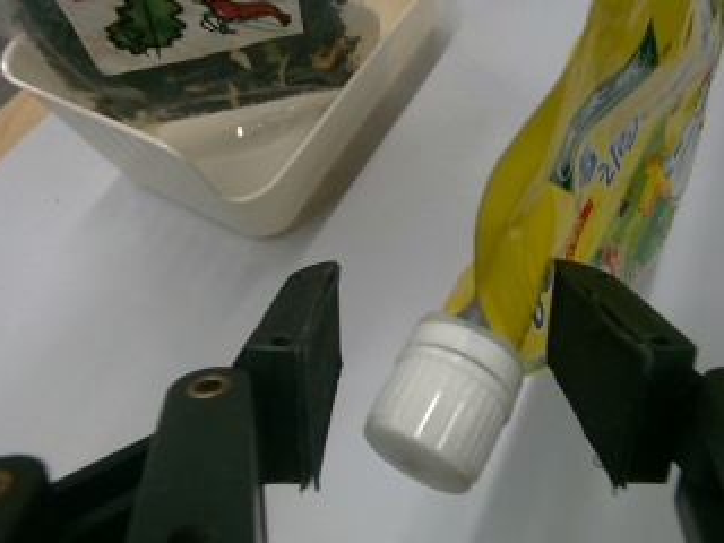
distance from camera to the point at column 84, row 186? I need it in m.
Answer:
0.33 metres
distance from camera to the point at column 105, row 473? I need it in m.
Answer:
0.06 metres
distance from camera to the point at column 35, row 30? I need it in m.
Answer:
0.22 metres
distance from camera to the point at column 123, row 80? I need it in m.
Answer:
0.25 metres
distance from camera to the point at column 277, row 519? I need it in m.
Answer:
0.22 metres
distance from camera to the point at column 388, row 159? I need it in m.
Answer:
0.30 metres
